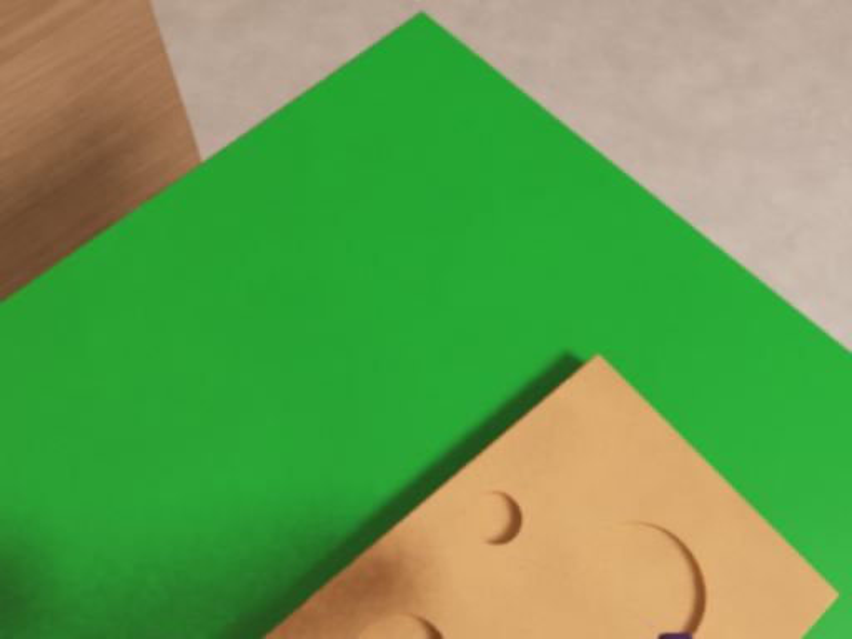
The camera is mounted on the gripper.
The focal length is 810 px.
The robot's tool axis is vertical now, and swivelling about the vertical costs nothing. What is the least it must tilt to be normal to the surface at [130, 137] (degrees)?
Roughly 90 degrees.
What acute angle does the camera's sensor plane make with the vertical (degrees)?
Roughly 65 degrees.
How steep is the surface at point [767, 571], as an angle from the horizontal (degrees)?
Roughly 0 degrees.
